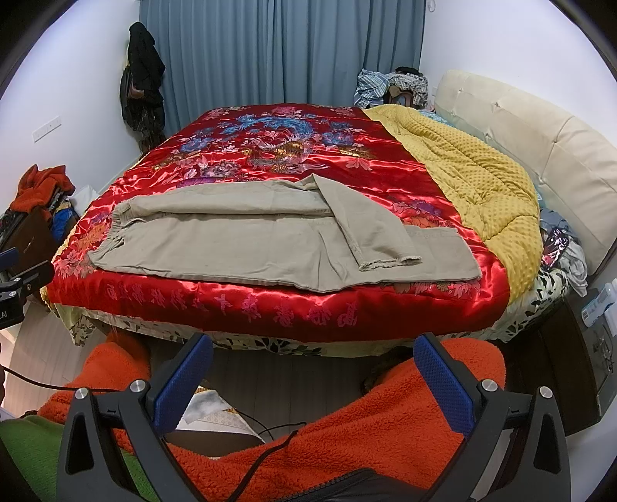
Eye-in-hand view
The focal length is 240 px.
Quick one: the spot at column 165, row 228 nearer the lens than the spot at column 206, row 164? True or false?

True

Where along the depth axis is the spot at column 307, row 105, counting from the camera (feet)?

5.3 feet

Estimate the true distance between the spot at column 488, row 301 and the spot at column 246, row 115. Give it in feet.

5.4 feet

depth from camera for the spot at column 246, row 115
Give it in feet.

4.4 feet

Range to the spot at column 320, row 80 (feet)?

6.6 feet

Kindly provide the distance between the spot at column 282, row 94 and the spot at column 206, row 164. Give it in feet.

6.8 feet

From the camera, how far is the spot at column 488, row 301 (feet)?

1.5 feet

How much distance separates the camera from the spot at column 282, row 94 (feet)?

7.0 feet

